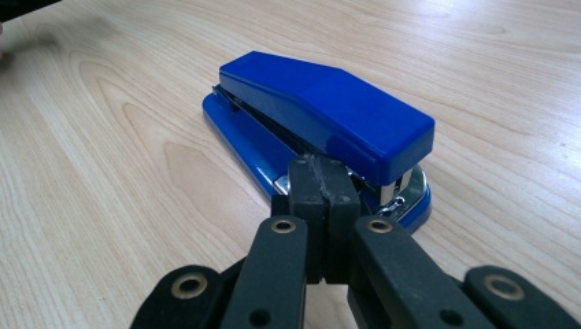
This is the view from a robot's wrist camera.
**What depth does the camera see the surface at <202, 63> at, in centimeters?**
22.8 cm

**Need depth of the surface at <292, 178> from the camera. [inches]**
3.5 in

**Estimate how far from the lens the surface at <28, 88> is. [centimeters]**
23.5 cm

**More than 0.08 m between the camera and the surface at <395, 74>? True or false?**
True

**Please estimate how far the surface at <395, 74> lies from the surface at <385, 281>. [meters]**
0.167 m

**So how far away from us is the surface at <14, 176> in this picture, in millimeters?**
173 mm

